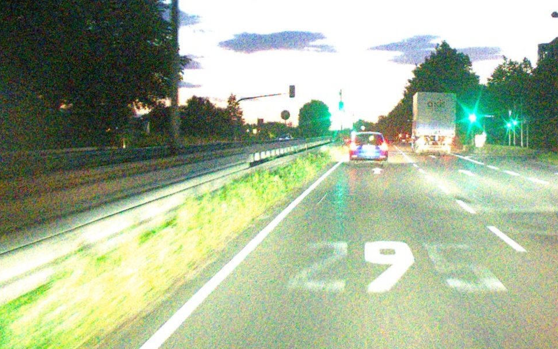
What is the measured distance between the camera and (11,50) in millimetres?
46383

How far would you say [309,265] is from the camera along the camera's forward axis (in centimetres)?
1090

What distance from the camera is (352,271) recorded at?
1038 centimetres

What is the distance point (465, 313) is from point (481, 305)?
0.38m

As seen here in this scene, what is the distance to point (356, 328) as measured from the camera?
7415mm

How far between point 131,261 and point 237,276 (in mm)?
2323

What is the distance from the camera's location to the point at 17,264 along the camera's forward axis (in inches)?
250

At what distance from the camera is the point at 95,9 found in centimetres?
5439

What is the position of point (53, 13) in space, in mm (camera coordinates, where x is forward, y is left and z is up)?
(45439, 10584, 7293)

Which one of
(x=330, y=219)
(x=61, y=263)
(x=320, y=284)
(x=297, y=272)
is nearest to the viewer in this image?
(x=61, y=263)

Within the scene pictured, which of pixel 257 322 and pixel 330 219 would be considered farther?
pixel 330 219

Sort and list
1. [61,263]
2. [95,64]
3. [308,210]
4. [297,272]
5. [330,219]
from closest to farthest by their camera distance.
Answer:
[61,263] → [297,272] → [330,219] → [308,210] → [95,64]

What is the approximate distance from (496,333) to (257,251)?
546 centimetres

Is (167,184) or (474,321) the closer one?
(474,321)

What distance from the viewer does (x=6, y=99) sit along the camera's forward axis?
48.1 m

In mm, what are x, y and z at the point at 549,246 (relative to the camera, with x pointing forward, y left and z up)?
(12604, -3719, -958)

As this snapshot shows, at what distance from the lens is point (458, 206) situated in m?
19.5

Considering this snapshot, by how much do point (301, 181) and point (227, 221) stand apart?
482 inches

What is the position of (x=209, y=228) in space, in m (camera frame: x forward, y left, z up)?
(12.31, 0.88, -0.66)

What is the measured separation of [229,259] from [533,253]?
153 inches

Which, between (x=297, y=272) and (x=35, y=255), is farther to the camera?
(x=297, y=272)

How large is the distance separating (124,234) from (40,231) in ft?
8.62

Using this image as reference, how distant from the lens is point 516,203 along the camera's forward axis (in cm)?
2040
